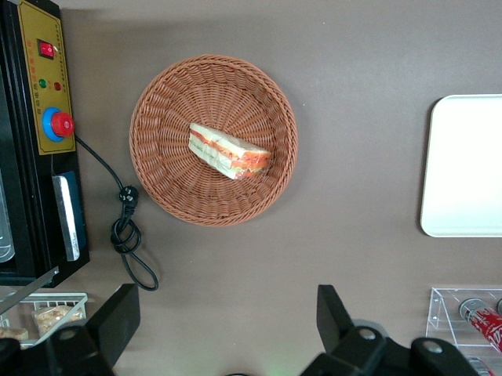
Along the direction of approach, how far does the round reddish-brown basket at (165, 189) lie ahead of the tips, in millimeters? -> 406
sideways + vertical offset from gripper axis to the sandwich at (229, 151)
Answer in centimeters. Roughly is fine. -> left by 2, then up by 6
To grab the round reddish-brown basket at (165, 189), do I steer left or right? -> left
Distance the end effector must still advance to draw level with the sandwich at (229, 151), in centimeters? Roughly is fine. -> 32
